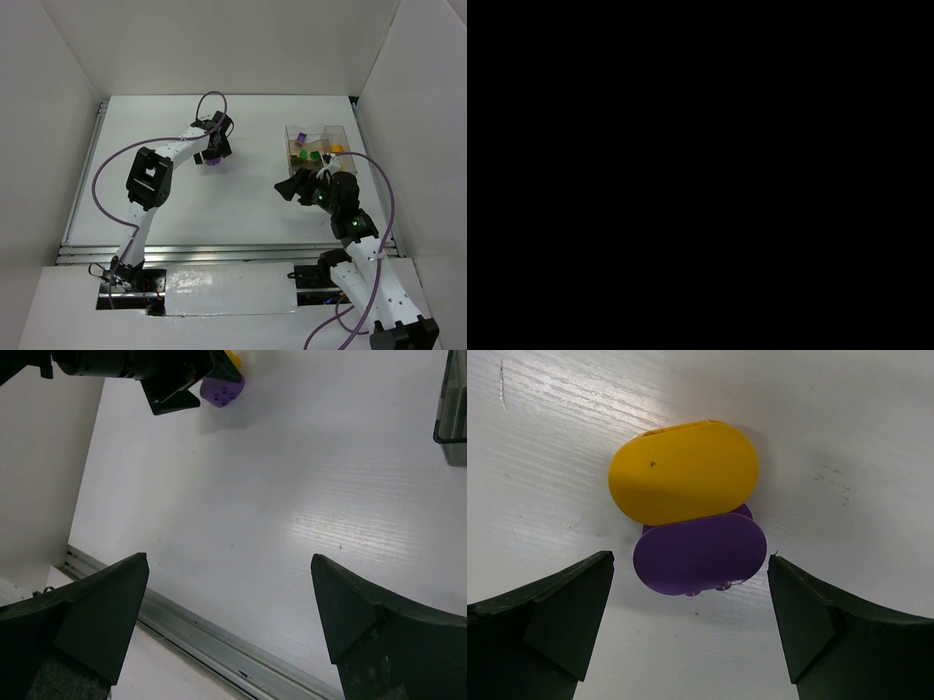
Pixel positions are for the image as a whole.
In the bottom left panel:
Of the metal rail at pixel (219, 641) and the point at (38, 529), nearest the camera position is the metal rail at pixel (219, 641).
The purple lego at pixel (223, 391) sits 16.0 inches from the camera.
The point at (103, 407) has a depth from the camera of 28.6 inches.
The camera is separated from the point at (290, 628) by 12.4 inches.
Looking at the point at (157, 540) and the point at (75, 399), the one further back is the point at (75, 399).
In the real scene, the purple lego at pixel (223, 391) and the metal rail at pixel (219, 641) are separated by 13.7 inches, point to point.
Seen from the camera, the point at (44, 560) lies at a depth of 29.7 inches.
